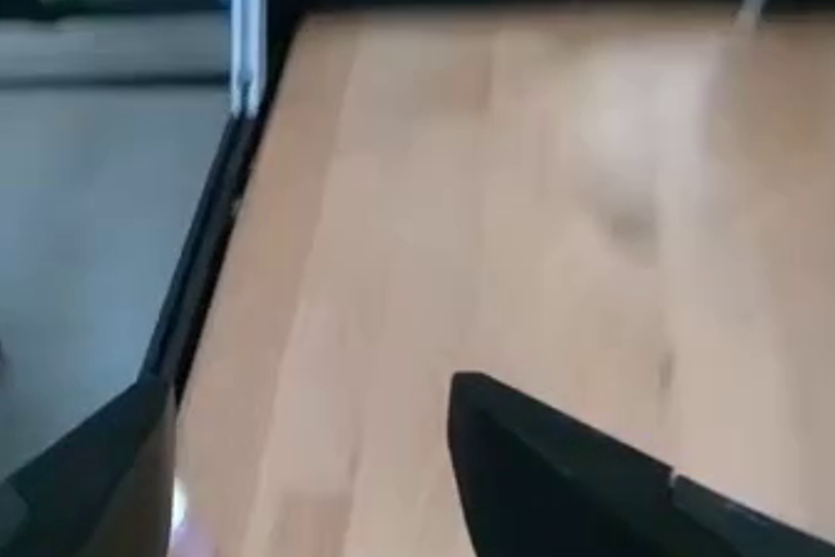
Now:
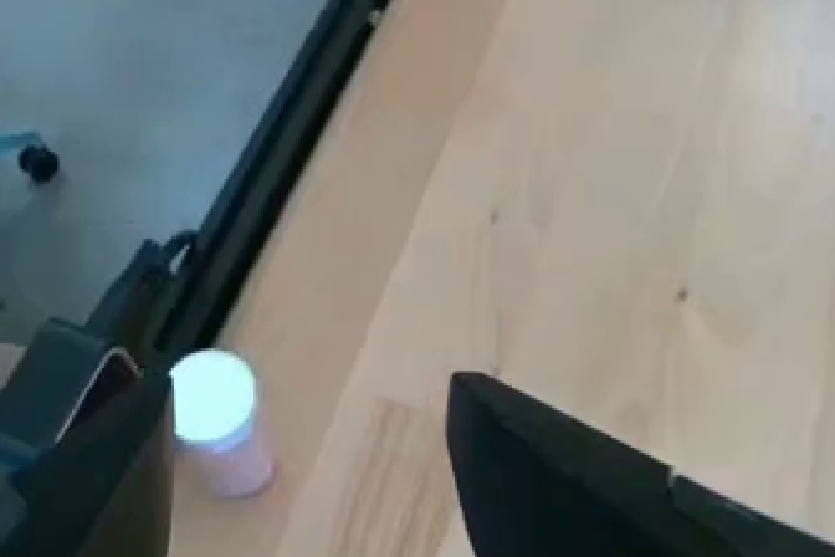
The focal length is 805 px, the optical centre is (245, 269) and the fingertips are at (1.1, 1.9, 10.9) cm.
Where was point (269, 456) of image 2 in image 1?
[209, 545]
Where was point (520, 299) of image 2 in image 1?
[367, 396]
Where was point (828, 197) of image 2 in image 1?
[555, 284]
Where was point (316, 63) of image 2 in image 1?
[199, 247]
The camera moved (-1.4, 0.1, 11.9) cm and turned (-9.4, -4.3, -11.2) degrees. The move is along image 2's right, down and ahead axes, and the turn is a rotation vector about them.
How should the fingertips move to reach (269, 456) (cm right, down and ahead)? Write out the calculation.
Match in image 1: (209, 545)
Lens distortion: small
With the camera's turn undone = (209, 545) rotated by (9.4, 4.3, 11.2) degrees = (231, 398)
Shift in y = 398 - 456 = -58 px
Pixels from centre = 398 - 269 = 129 px
Depth = (focal length * move down - pixels from centre * move ahead) / shift = (805 * 0.1 - 129 * 11.9) / (-58) = (80.5 - 1535.1) / (-58) = -1454.6 / (-58) = 25.1 cm
Right of the camera = (x - centre x) * depth / focal length = (269 - 245) * 25.1 / 805 = 0.7 cm
Down from the camera = (y - centre y) * depth / focal length = (456 - 269) * 25.1 / 805 = 5.8 cm
From the fingertips = (right, down, depth) - fingertips = (0.7, 5.8, 25.1) - (1.1, 1.9, 10.9) = (-0.4, 3.9, 14.2) cm
Between the fingers? no
